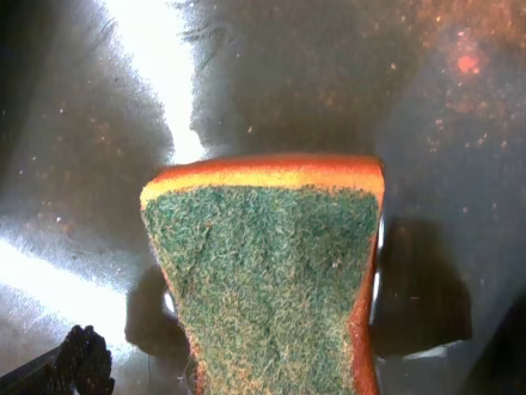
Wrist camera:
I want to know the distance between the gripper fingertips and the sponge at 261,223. 0.034 meters
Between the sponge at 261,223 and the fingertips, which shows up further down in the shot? the fingertips
